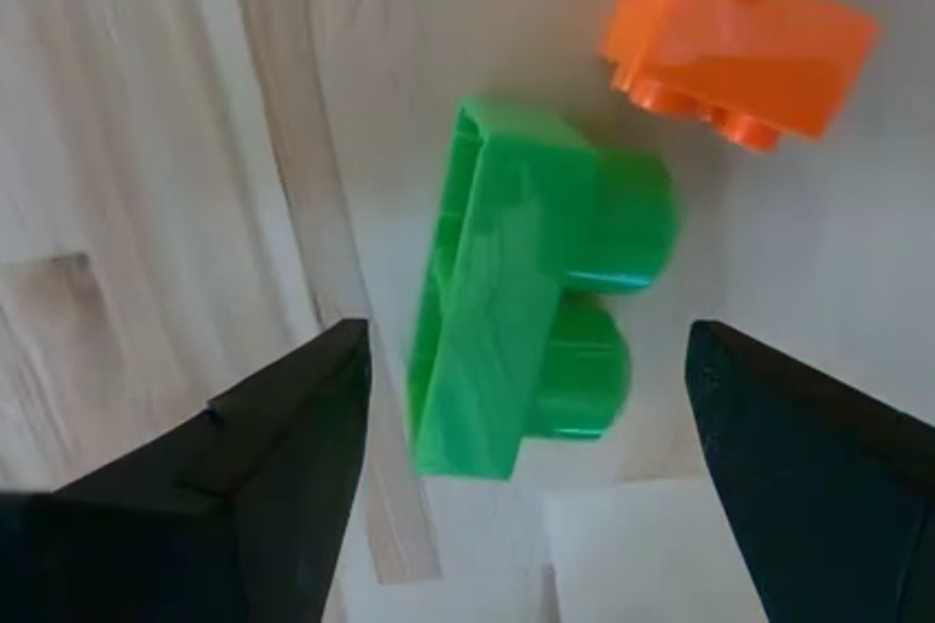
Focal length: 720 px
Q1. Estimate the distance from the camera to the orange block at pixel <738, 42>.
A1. Roughly 4.1in.

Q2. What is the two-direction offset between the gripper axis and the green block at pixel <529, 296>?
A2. 0.1in to the left and 0.2in up in the gripper frame.

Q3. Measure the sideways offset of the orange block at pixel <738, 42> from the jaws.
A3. Roughly 1.1in to the right.

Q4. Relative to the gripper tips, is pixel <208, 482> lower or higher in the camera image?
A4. Pixel <208, 482> is lower in the camera image.

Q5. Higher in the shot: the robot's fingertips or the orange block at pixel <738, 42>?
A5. In the shot, the orange block at pixel <738, 42> appears higher than the robot's fingertips.

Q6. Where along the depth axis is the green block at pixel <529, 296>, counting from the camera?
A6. Its depth is about 4.7in.

